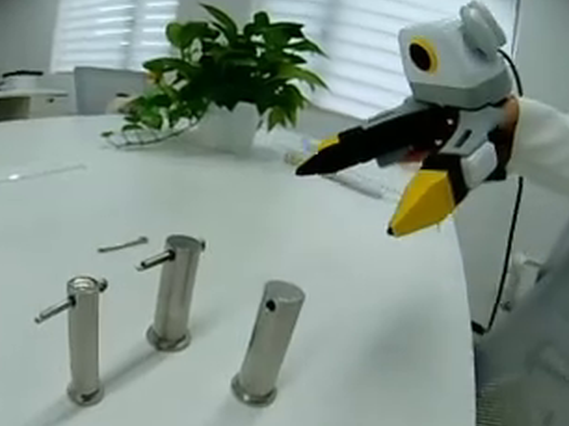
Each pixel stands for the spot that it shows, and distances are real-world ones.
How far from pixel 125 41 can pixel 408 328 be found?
3.499 meters

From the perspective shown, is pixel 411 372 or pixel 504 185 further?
pixel 504 185

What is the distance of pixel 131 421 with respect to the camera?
15.3 centimetres

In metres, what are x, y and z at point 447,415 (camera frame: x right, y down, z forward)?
(0.117, 0.125, 0.225)

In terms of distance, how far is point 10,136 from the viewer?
0.714 m

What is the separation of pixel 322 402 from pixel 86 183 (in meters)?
0.416

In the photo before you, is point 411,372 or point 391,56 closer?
point 411,372

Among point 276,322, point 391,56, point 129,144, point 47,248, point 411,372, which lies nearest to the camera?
point 276,322

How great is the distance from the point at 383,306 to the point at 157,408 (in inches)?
9.64

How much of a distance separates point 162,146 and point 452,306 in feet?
2.210

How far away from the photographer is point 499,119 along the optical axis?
250 mm

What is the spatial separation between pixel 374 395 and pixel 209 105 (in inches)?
28.46

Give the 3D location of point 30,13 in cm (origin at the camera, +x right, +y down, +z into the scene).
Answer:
(-269.5, -258.8, 355.9)

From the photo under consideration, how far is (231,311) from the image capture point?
10.66 inches

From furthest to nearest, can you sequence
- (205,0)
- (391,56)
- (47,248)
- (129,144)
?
1. (205,0)
2. (391,56)
3. (129,144)
4. (47,248)

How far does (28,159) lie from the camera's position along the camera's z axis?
1.817ft

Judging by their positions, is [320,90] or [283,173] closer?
[283,173]

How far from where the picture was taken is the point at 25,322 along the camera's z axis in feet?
0.631

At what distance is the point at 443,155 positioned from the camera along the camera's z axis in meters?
0.229

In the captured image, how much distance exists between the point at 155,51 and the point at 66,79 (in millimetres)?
1147

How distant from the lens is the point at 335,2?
2.352m

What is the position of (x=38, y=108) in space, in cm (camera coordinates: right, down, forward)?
(-182.8, -93.1, 260.0)

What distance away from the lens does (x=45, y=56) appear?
3.509m
